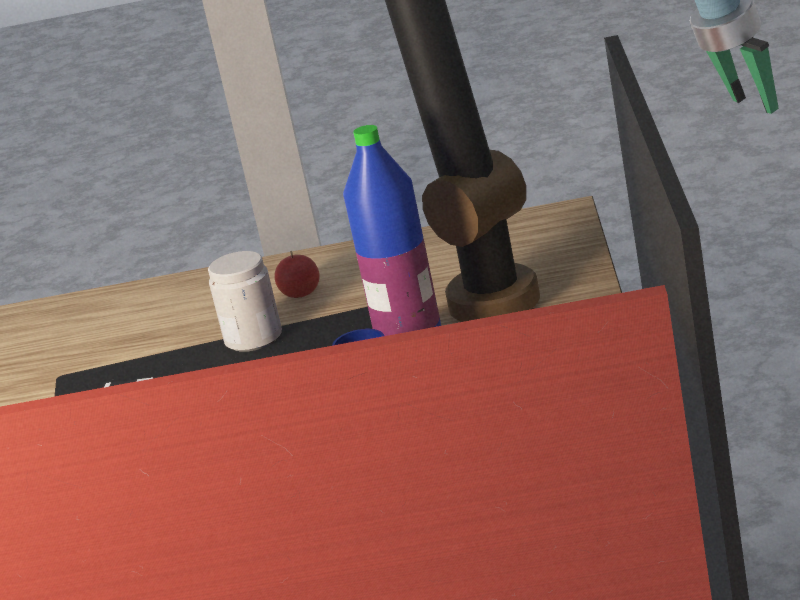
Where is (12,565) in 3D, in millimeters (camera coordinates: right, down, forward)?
(-414, 284, 2066)

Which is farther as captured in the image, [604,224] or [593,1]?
[593,1]

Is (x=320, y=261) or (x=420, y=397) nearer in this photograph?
(x=420, y=397)

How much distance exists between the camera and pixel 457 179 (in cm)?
247.6

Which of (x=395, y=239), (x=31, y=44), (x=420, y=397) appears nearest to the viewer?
(x=420, y=397)

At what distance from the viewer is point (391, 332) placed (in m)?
2.465

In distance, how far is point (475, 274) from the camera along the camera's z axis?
2.541m

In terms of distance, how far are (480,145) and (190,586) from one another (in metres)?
0.724

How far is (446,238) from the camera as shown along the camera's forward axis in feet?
8.276

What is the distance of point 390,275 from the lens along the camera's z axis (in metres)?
2.427

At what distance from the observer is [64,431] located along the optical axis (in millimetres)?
1998

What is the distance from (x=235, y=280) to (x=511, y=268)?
1.199 feet

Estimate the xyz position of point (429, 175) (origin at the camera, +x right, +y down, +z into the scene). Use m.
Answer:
(0.075, -0.317, 4.921)

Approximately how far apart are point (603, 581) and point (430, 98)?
0.689m

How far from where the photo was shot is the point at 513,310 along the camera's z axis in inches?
99.86

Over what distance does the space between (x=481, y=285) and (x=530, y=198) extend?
2.138 metres

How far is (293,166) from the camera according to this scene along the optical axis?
3.991 m
